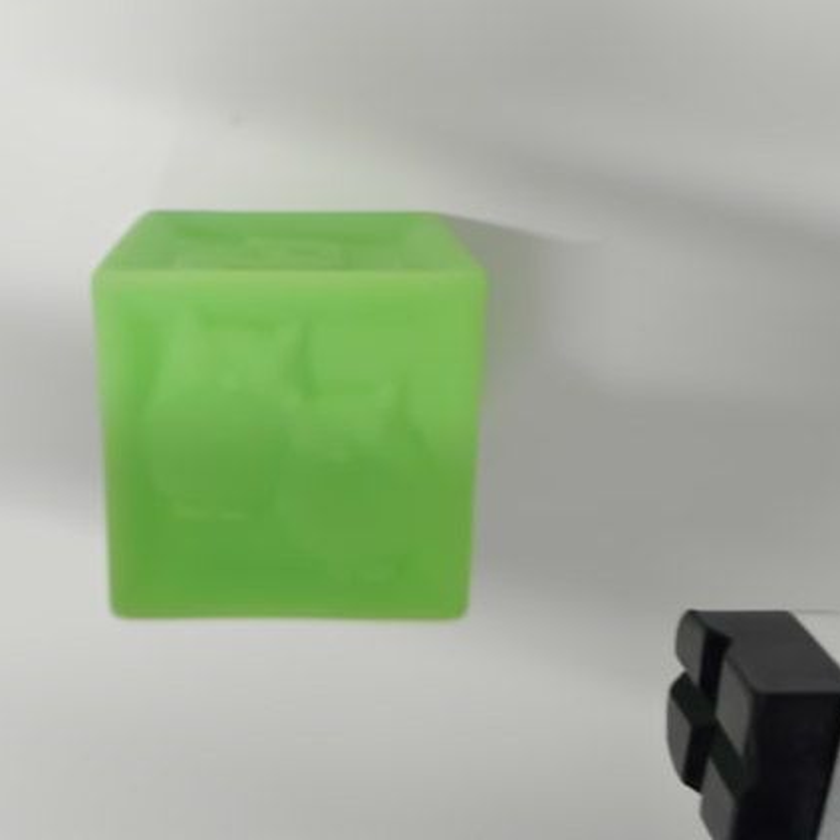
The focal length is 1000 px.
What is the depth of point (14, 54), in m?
0.177
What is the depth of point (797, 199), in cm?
18.3
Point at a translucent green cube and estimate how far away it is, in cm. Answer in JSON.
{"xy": [290, 358], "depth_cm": 13.7}
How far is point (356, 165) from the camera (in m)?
0.182
